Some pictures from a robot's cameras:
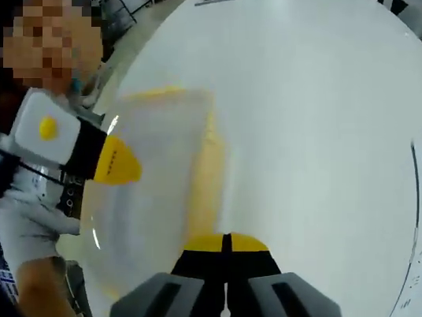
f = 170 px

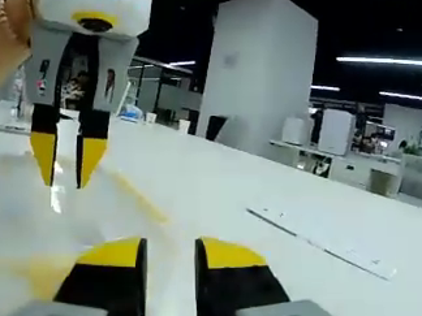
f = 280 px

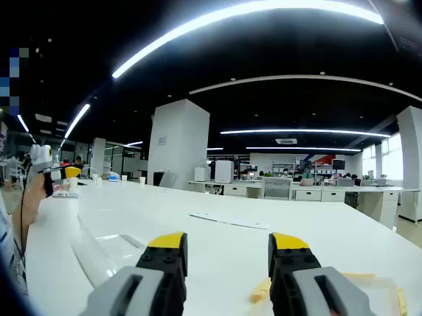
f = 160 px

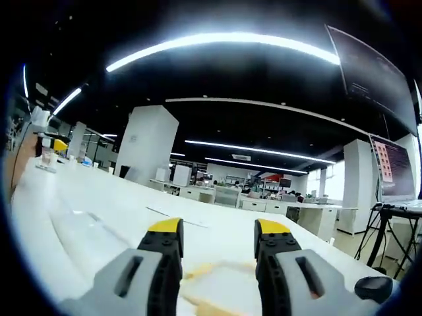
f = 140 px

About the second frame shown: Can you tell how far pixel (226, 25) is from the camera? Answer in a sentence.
The estimated depth of pixel (226, 25) from the camera is 3.545m.

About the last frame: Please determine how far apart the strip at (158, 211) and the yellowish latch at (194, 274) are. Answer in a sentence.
The strip at (158, 211) and the yellowish latch at (194, 274) sit about 0.417m from each other.

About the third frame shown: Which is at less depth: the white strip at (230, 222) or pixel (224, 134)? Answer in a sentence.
Between the white strip at (230, 222) and pixel (224, 134), the one that comes first in depth is the white strip at (230, 222).

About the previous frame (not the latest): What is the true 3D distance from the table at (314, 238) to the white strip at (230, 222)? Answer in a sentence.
distance from the table at (314, 238) to the white strip at (230, 222) is roughly 0.283m

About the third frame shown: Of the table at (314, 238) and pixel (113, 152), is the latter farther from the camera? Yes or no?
Yes

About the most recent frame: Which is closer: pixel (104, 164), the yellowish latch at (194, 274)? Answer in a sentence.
Of pixel (104, 164) and the yellowish latch at (194, 274), the camera is closer to the yellowish latch at (194, 274).

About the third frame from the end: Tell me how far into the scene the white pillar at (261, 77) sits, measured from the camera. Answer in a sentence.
The white pillar at (261, 77) lies at roughly 3.050m from the camera.

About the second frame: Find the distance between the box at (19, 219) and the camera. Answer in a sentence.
In camera coordinates, the box at (19, 219) has a depth of 0.257m.

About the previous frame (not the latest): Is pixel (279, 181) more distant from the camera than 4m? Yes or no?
No

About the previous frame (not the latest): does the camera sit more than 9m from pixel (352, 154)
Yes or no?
No

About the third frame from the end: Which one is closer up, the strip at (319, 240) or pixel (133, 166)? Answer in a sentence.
Between the strip at (319, 240) and pixel (133, 166), the one closer to the camera is the strip at (319, 240).

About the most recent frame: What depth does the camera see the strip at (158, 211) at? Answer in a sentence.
The strip at (158, 211) appears at a camera distance of 0.527m.

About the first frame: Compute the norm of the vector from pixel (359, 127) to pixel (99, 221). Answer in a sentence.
The actual distance between pixel (359, 127) and pixel (99, 221) is close to 0.409m.

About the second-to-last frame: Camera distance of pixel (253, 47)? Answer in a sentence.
The camera sees pixel (253, 47) at a depth of 1.774m.

